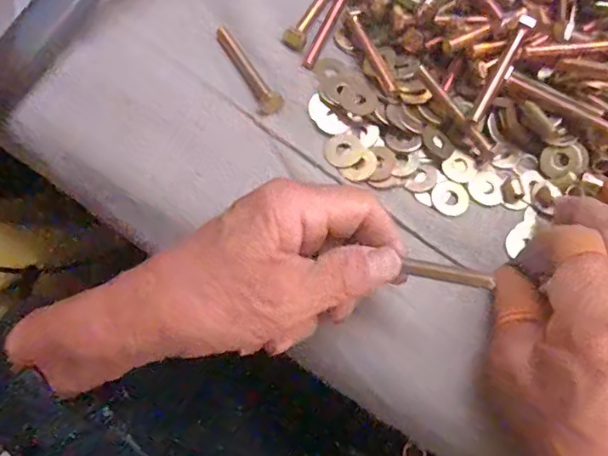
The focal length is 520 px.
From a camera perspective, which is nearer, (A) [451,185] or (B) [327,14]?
(A) [451,185]

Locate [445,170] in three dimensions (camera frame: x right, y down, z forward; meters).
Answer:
(0.080, -0.032, 0.288)

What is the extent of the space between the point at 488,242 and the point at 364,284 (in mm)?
95

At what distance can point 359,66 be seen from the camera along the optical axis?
0.315 meters

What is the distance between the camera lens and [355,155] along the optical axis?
28.9cm

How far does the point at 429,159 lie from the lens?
0.288m

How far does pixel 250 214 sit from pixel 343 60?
0.153 metres

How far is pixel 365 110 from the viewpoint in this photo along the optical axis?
29.3 centimetres

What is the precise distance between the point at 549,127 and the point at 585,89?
1.15 inches

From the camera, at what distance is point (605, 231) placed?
0.709 ft

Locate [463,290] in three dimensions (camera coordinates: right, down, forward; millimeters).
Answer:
(83, 32, 264)

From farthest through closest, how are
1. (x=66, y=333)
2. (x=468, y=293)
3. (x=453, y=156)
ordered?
1. (x=453, y=156)
2. (x=468, y=293)
3. (x=66, y=333)

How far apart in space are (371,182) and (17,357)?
0.613 feet

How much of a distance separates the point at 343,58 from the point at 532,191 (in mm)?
138

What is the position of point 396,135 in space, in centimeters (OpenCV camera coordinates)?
(5.3, -5.2, 28.9)

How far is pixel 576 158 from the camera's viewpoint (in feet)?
0.921

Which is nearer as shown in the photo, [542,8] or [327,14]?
[542,8]

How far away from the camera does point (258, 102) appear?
301mm

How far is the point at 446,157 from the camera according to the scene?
11.42 inches

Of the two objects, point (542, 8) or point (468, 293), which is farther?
point (542, 8)

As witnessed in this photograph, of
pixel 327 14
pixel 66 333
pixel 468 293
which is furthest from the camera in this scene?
pixel 327 14

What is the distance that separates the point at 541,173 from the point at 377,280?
0.443 feet

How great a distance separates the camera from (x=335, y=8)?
1.055ft
